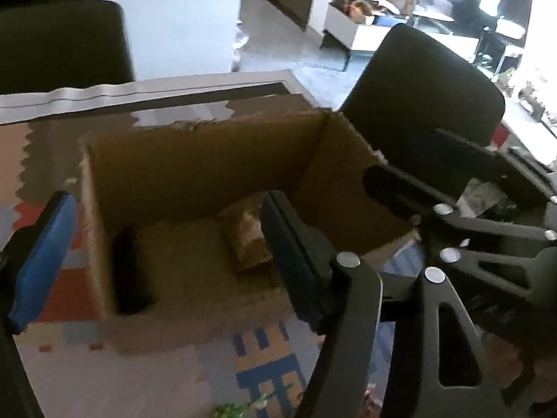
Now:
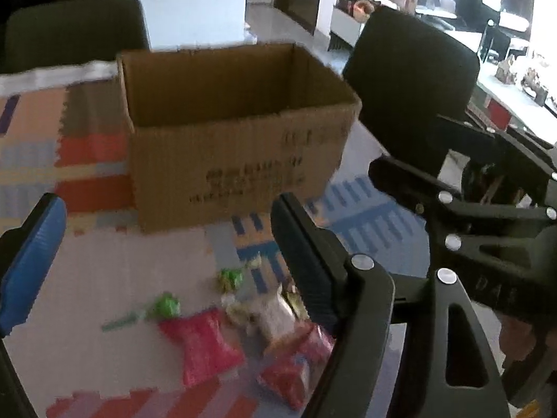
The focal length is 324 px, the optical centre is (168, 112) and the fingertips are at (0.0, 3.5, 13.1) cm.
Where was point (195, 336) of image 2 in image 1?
out of view
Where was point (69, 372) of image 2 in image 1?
out of view
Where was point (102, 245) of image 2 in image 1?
[73, 368]
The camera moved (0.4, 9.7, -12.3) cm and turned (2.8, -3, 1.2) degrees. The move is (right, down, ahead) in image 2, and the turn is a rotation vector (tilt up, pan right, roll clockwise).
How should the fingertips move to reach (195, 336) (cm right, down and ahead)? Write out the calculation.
In image 1: out of view, so can't triangulate
Estimated depth ≈ 22.2 cm
Right of the camera ≈ 2.3 cm
Down from the camera ≈ 18.6 cm
Offset = (right, down, depth) − fingertips = (2.3, 18.6, 22.2) − (0.0, 3.5, 13.1) = (2.3, 15.1, 9.1) cm
Is that point where the fingertips would close? no
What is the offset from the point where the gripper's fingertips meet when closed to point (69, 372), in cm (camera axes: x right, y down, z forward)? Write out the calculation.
In image 1: out of view, so can't triangulate
Estimated depth ≈ 21.2 cm
Right of the camera ≈ -8.9 cm
Down from the camera ≈ 23.5 cm
Offset = (right, down, depth) − fingertips = (-8.9, 23.5, 21.2) − (0.0, 3.5, 13.1) = (-8.9, 20.0, 8.1) cm
Is that point where the fingertips would close? no
